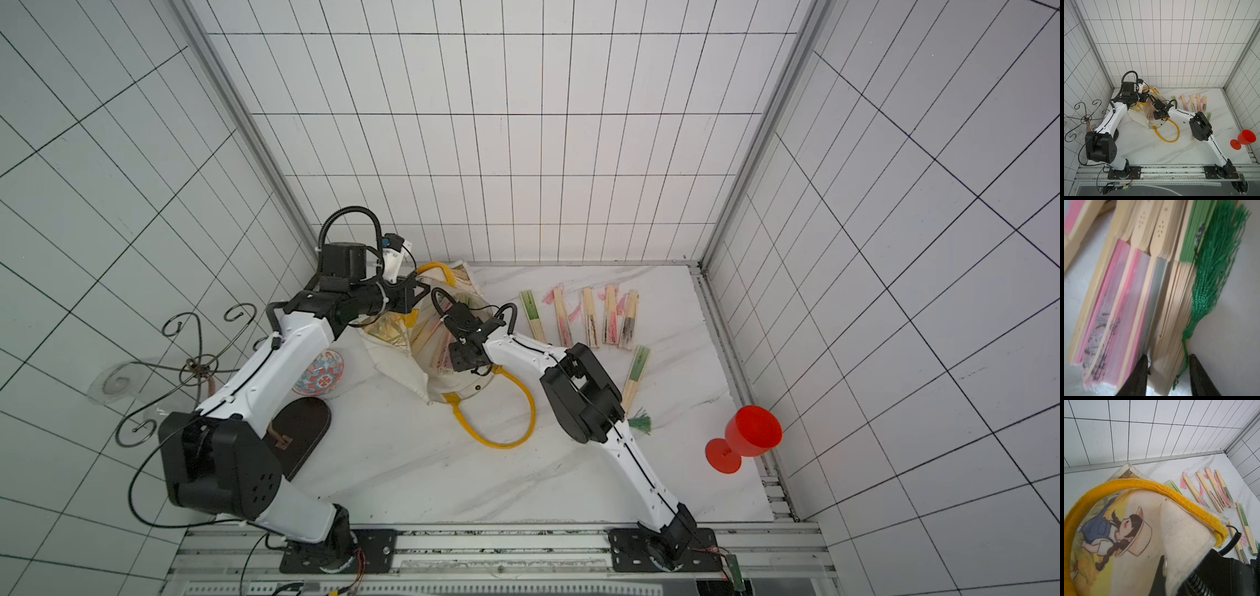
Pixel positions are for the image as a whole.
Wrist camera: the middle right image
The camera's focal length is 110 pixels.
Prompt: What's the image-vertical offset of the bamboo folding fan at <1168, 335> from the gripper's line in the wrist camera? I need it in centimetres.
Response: up by 2.5 cm

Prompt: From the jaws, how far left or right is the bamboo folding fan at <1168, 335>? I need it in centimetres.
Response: left by 0.1 cm

